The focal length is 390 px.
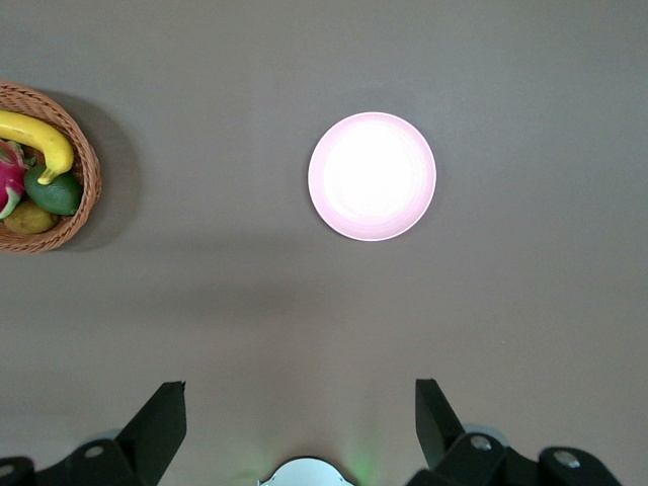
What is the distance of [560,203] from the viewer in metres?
0.635

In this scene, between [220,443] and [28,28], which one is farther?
[220,443]

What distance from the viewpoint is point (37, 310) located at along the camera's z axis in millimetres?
675

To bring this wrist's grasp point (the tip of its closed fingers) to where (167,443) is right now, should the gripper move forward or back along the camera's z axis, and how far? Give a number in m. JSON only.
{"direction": "back", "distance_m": 0.032}

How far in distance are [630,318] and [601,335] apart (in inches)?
2.15

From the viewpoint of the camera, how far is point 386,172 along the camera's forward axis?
24.51 inches

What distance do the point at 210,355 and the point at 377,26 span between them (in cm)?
60.4

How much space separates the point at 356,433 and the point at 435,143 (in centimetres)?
52.8

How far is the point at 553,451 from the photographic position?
10.0 cm

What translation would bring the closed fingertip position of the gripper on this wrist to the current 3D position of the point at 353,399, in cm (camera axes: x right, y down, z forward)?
(6.0, 21.7, 53.6)

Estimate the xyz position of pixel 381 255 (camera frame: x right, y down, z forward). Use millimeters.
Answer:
(91, 18, 652)

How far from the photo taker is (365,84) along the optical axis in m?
0.605

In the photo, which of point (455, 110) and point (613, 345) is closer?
point (455, 110)

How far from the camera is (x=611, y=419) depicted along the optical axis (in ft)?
2.307

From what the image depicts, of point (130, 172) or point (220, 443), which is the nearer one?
point (130, 172)

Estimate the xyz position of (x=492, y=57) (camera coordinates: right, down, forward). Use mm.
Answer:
(255, -288, 597)

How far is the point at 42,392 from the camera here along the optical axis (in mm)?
703

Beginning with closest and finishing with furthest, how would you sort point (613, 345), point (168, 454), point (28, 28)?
1. point (168, 454)
2. point (28, 28)
3. point (613, 345)

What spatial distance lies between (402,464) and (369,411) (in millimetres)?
127

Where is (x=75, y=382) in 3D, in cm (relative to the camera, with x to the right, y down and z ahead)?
(-45.2, 24.8, 69.9)

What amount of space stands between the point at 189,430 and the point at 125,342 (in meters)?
0.201

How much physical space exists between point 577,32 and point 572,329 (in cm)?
47.8

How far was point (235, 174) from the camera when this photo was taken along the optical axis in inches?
24.84

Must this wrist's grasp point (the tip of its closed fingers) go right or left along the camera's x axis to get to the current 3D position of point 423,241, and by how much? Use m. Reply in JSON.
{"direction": "right", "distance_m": 0.171}

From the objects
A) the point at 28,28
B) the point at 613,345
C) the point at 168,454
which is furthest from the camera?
the point at 613,345

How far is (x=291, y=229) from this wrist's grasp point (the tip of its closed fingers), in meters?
0.491

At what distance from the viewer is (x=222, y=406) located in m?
0.705
